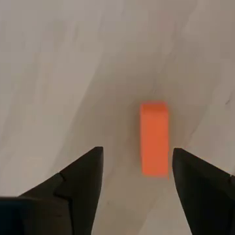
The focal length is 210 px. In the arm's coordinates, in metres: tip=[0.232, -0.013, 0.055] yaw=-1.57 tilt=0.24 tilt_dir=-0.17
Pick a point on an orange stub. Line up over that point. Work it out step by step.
Orange stub: at (154, 136)
Where the gripper would land: (126, 134)
Gap right in the picture ≈ 0.022 m
Gap up in the picture ≈ 0.000 m
Picture right, in the arm's axes = (cos(yaw), sin(yaw)) = (cos(-1.57), sin(-1.57)) = (0.001, -1.000)
Picture up, in the arm's axes = (-sin(yaw), cos(yaw)) = (1.000, 0.001)
Move = gap right × picture right + gap up × picture up = 0.022 × (0.001, -1.000) + 0.000 × (1.000, 0.001) = (0.000, -0.022) m
Goal = tip + move = (0.232, -0.013) + (0.000, -0.022) = (0.232, -0.035) m
Length of the move = √(0.000² + (-0.022)²) = 0.022 m
Already lined up (within 0.02 m)? 0.022 ≥ 0.02, so no
